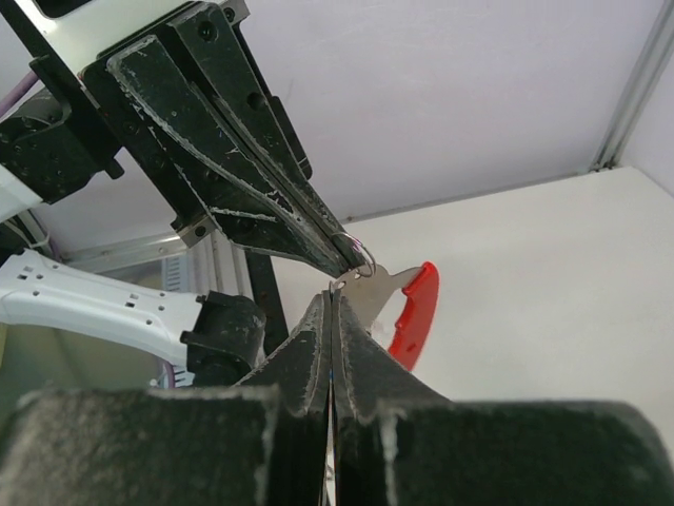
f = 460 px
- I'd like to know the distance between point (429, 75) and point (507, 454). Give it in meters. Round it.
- 0.72 meters
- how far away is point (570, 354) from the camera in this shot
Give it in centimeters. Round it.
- 58 centimeters
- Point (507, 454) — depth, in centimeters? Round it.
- 3 centimeters
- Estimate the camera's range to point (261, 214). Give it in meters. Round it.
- 0.21 meters
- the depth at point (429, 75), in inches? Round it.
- 27 inches
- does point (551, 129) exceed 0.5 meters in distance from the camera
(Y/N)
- Y
